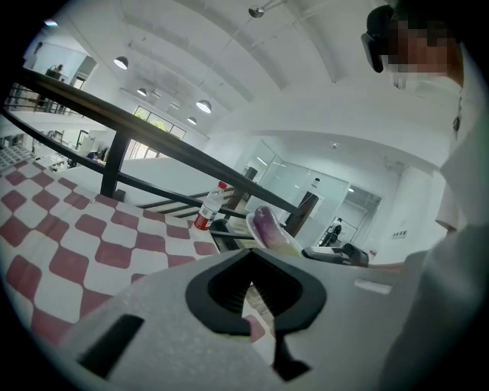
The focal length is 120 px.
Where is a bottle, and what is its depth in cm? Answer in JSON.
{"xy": [215, 200], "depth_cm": 41.6}
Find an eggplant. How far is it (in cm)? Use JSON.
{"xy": [272, 234], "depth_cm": 17.8}
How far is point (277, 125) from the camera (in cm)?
223.4
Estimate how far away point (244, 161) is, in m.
3.523
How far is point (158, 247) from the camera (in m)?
0.274
